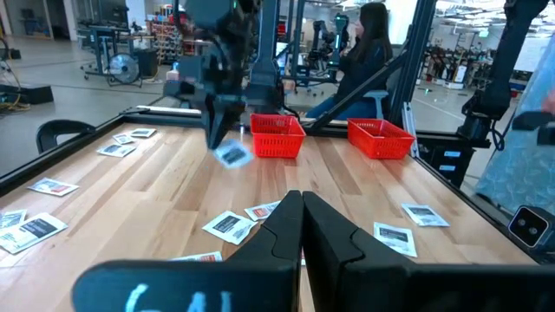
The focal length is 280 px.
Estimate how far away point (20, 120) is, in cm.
287.7
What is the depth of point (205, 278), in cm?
3.4
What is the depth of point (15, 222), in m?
0.356
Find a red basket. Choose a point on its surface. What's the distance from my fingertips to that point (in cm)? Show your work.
Where the fingertips would meet: pixel (305, 208), depth ≈ 11.0 cm
Red basket: pixel (280, 139), depth ≈ 59.5 cm
Forward = object depth − fingertip depth = 59.5 − 11.0 = 48.5 cm
Right of the fingertips ≈ -0.7 cm
Down from the fingertips ≈ -6.2 cm
Straight-line distance = √(forward² + right² + down²) = √(48.5² + (-0.7)² + (-6.2)²) = 48.9 cm
